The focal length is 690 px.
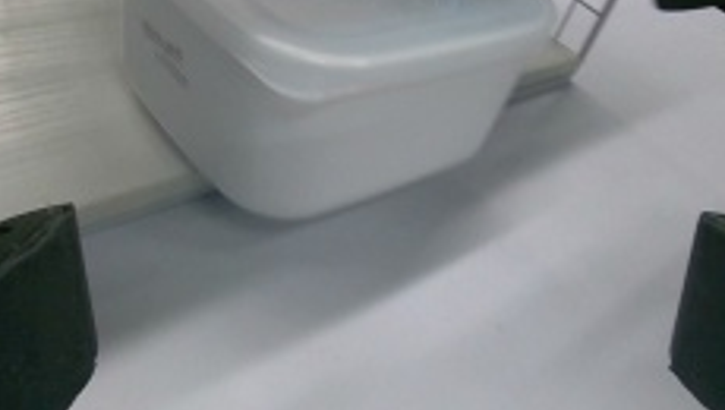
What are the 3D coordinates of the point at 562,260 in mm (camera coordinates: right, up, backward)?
(78, -22, -270)

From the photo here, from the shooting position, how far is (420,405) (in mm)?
201

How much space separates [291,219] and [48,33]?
0.409 feet

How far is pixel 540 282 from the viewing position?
10.11 inches

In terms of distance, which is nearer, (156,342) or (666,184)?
(156,342)

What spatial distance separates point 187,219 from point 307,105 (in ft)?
0.229

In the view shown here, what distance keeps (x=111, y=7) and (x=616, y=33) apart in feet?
1.020

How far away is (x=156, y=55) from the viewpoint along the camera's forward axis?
0.219 m

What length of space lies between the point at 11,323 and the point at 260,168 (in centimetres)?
13.5

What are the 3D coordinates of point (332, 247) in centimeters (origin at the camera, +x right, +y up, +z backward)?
(-1.1, -1.5, -24.0)

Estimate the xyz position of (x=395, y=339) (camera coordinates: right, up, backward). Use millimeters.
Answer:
(10, -43, -217)

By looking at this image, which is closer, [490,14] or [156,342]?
[156,342]

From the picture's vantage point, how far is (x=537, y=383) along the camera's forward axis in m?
0.219

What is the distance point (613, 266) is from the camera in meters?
0.276

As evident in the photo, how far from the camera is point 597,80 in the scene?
1.288 feet

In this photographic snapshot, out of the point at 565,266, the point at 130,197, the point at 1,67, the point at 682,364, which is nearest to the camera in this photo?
the point at 682,364

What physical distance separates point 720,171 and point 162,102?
0.917 ft

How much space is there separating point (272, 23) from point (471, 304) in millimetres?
117

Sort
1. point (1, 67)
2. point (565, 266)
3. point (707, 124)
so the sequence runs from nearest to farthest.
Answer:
point (1, 67), point (565, 266), point (707, 124)

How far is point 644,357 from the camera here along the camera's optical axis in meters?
0.241

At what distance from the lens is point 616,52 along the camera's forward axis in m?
0.427

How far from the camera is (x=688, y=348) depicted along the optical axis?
0.099 meters

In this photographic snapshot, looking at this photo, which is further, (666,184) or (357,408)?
(666,184)
